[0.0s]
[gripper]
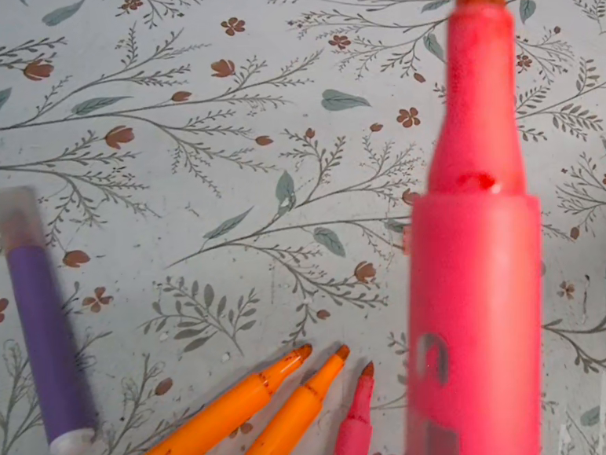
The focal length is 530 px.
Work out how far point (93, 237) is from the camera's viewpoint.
Depth: 32.3 cm.

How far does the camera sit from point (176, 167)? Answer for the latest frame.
Close to 34.1 cm.

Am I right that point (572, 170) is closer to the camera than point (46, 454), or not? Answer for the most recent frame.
No

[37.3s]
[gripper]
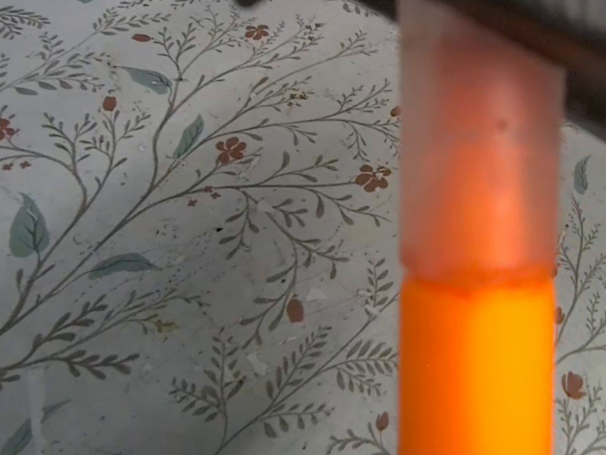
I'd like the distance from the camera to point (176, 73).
Its depth is about 33.2 cm.

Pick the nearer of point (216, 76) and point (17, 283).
Point (17, 283) is closest.

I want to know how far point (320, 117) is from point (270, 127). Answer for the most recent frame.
Close to 2.8 cm.

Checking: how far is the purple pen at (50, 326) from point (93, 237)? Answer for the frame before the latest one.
approx 5.0 cm

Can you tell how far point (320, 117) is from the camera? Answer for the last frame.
I'd say 31.3 cm.

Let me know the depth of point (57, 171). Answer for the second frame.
Roughly 29.9 cm.

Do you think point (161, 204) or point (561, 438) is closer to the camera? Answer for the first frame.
Point (561, 438) is the nearer one.

